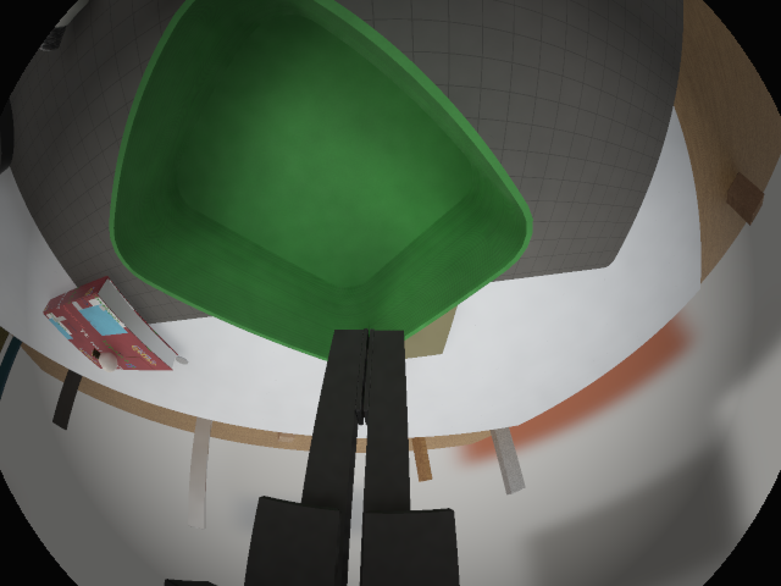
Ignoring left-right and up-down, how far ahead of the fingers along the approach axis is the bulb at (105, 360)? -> 0.013 meters forward.
